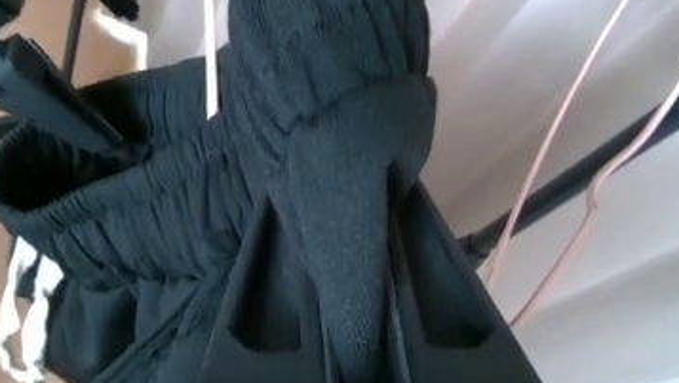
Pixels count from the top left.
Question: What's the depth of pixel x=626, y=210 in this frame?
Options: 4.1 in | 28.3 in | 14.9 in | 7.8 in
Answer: 28.3 in

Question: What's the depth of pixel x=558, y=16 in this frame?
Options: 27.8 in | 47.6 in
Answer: 27.8 in

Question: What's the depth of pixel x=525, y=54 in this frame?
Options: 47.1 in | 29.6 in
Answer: 29.6 in

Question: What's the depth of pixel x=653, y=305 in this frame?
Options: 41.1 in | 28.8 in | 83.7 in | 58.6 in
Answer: 28.8 in

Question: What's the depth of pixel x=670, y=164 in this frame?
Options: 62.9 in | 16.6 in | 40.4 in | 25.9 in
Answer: 25.9 in

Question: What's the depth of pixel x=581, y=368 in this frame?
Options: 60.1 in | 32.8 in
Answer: 32.8 in

